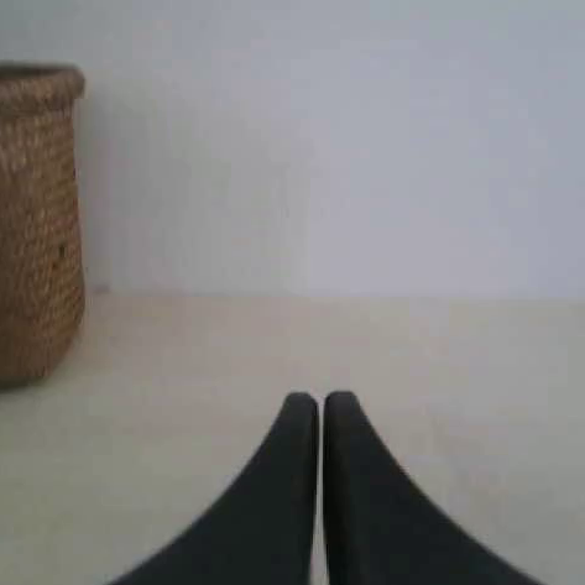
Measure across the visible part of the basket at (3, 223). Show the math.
Real size ≈ 30.3 cm
Edge pixels: (9, 64), (9, 387)
Size in the image = 387 − 64 = 323 px
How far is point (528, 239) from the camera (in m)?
0.683
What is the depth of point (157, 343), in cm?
59.7
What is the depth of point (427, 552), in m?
0.067
